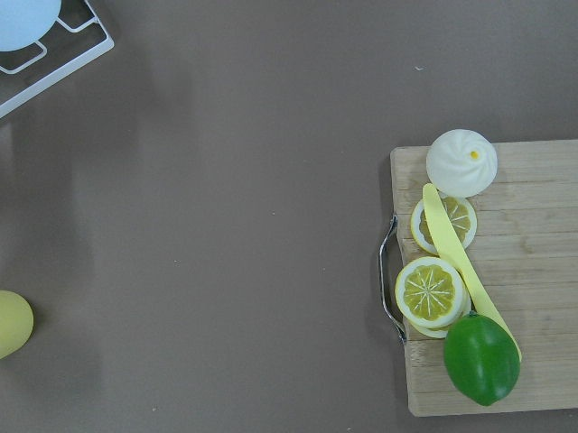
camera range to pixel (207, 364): 38 centimetres
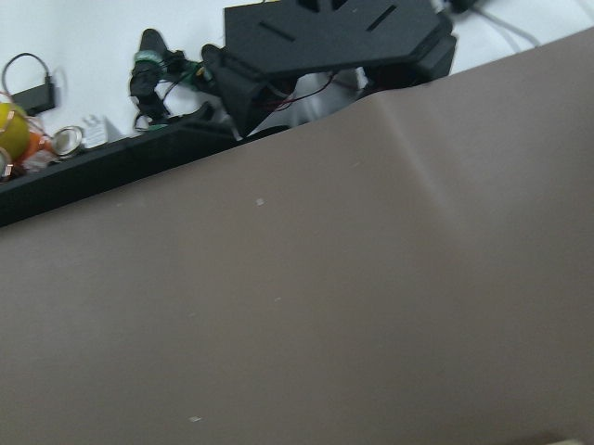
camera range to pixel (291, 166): 46 centimetres
